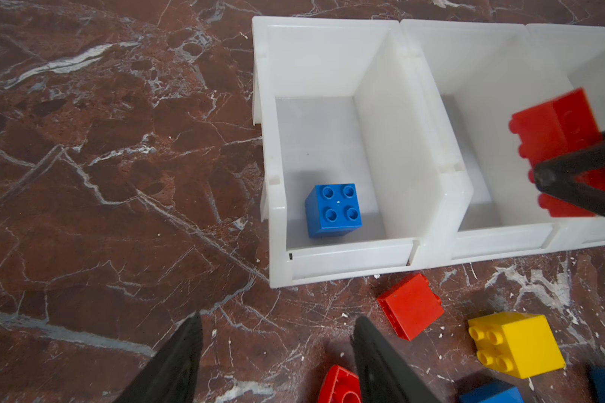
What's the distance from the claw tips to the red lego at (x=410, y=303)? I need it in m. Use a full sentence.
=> From the end effector fingertips to the red lego at (x=410, y=303) it is 0.151 m.
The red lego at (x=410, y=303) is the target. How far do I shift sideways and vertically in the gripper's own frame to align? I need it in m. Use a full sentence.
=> The in-plane displacement from the gripper axis to the red lego at (x=410, y=303) amounts to 0.105 m right and 0.077 m down.
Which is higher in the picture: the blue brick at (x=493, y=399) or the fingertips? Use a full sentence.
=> The fingertips are higher in the picture.
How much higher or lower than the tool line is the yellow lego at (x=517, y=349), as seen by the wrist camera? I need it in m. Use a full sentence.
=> To line the gripper up with the yellow lego at (x=517, y=349) in its own frame, it must move 0.091 m down.
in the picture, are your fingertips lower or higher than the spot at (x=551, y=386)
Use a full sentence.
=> The fingertips are higher in the picture.
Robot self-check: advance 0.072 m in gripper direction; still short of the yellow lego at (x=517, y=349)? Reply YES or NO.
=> NO
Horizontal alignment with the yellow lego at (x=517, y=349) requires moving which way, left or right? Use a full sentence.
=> The lateral correction needed for the yellow lego at (x=517, y=349) is to the right.
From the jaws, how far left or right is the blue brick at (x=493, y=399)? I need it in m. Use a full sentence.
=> The lateral offset of the blue brick at (x=493, y=399) from the gripper fingertips is 0.157 m right.
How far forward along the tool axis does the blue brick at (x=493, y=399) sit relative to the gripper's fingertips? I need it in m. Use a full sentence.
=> For the fingertips to be even with the blue brick at (x=493, y=399), the arm must advance 0.036 m.
